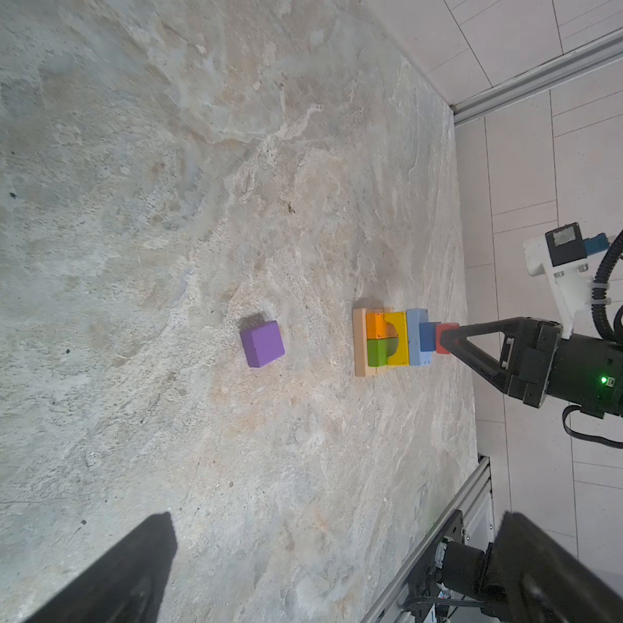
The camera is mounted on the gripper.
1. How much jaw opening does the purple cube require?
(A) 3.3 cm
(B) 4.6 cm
A
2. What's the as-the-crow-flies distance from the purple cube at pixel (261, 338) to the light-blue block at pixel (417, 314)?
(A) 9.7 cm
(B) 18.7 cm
B
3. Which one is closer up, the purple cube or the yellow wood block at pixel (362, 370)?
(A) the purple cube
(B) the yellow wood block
A
